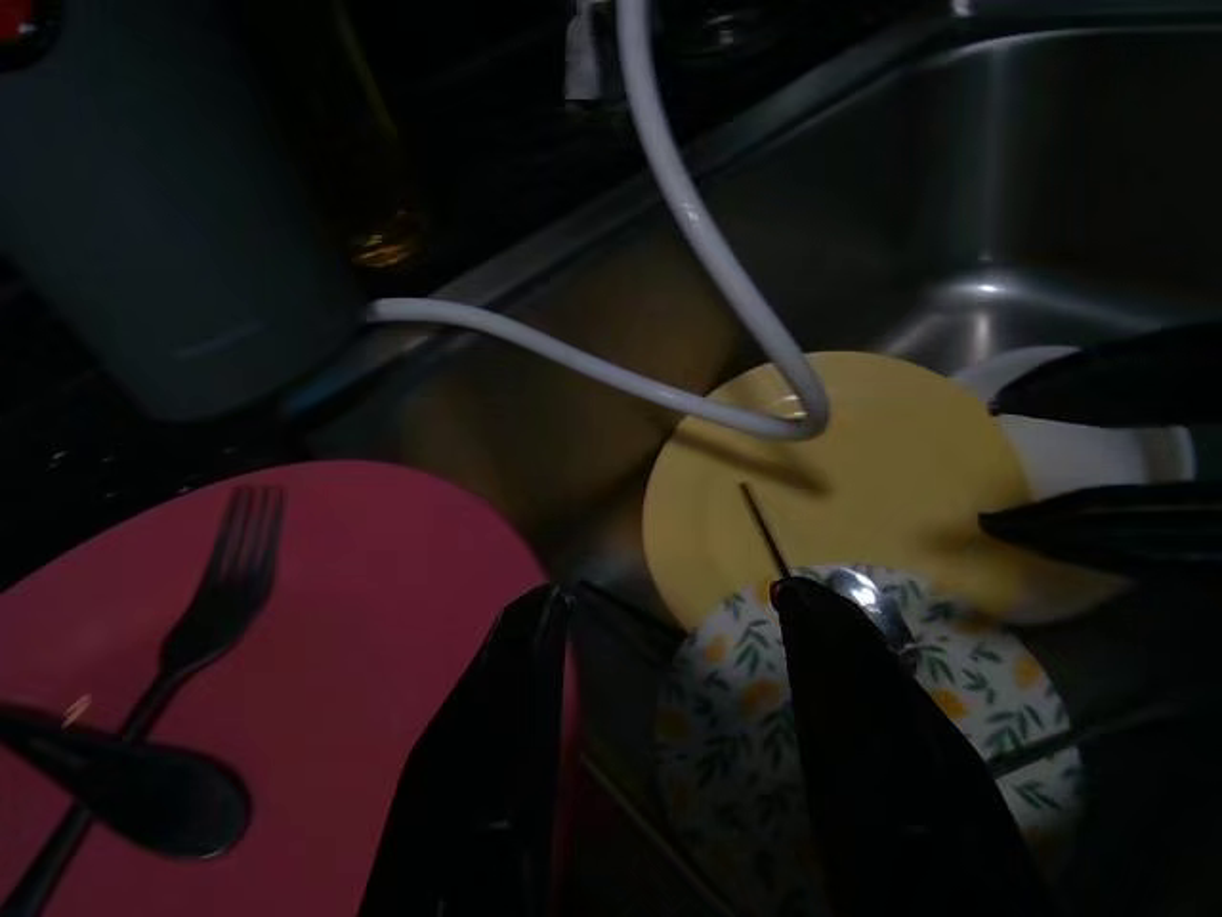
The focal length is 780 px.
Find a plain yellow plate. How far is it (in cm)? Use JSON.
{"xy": [888, 488], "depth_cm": 42.8}
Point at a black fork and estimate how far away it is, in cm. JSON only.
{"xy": [239, 574], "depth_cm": 21.6}
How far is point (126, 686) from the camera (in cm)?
19.9
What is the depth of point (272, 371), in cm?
30.5
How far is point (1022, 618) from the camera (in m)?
0.369
